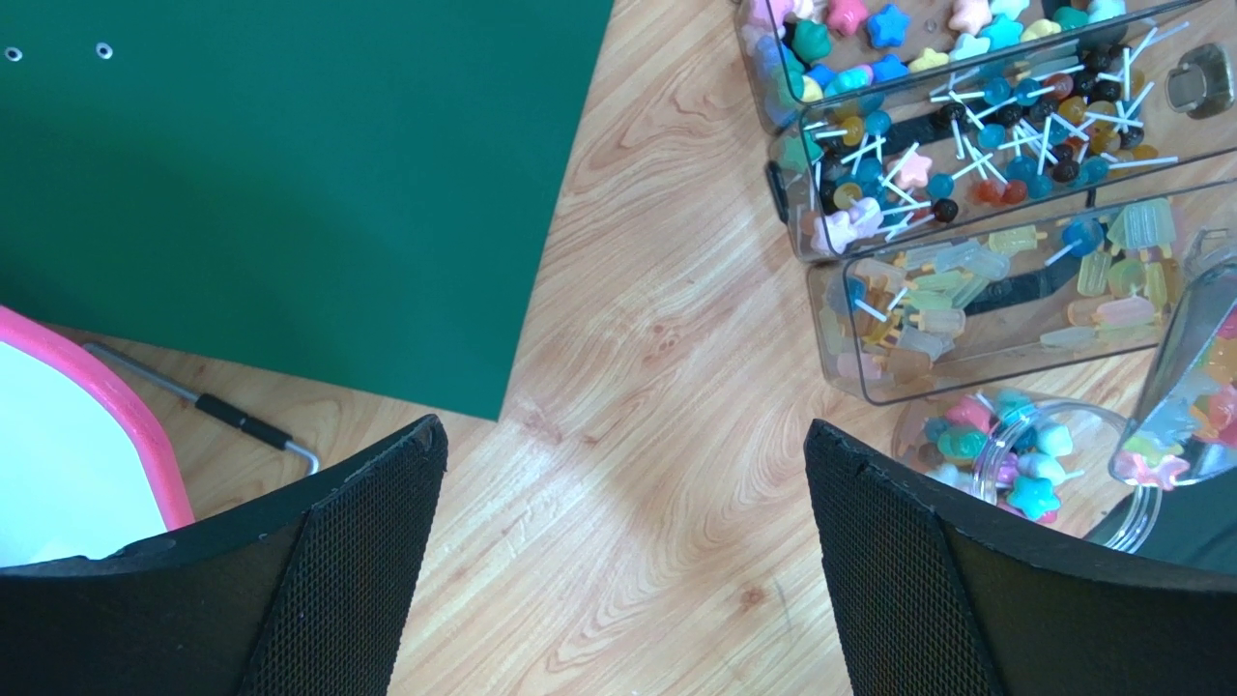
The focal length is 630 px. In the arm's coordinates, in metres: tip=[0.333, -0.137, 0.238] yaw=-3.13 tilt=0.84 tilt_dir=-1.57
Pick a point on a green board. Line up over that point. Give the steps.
Green board: pixel (281, 177)
Going straight down, the gripper lands at: (620, 372)
Offset right in the image ≈ -0.180 m
Offset up in the image ≈ 0.103 m
Image right, in the arm's axes = (cos(yaw), sin(yaw)) = (cos(-3.13), sin(-3.13)) = (-1.000, -0.012)
Image up, in the arm's axes = (-sin(yaw), cos(yaw)) = (0.012, -1.000)
Move = offset right × image right + offset up × image up = -0.180 × (-1.000, -0.012) + 0.103 × (0.012, -1.000) = (0.181, -0.101) m
New position = tip + move = (0.333, -0.137) + (0.181, -0.101) = (0.514, -0.238) m
Length of the move = √(0.181² + (-0.101)²) = 0.207 m
Lined up to begin with (within 0.02 m)? 0.207 ≥ 0.02, so no
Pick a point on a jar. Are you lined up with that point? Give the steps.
Jar: pixel (1016, 446)
Going straight down, the gripper lands at: (620, 372)
Offset right in the image ≈ 0.206 m
Offset up in the image ≈ -0.031 m
Image right, in the arm's axes = (cos(yaw), sin(yaw)) = (cos(-3.13), sin(-3.13)) = (-1.000, -0.012)
Image up, in the arm's axes = (-sin(yaw), cos(yaw)) = (0.012, -1.000)
Move = offset right × image right + offset up × image up = 0.206 × (-1.000, -0.012) + (-0.031) × (0.012, -1.000) = (-0.206, 0.029) m
New position = tip + move = (0.333, -0.137) + (-0.206, 0.029) = (0.127, -0.108) m
Length of the move = √((-0.206)² + 0.029²) = 0.208 m
Lined up (within 0.02 m)? 0.208 ≥ 0.02, so no
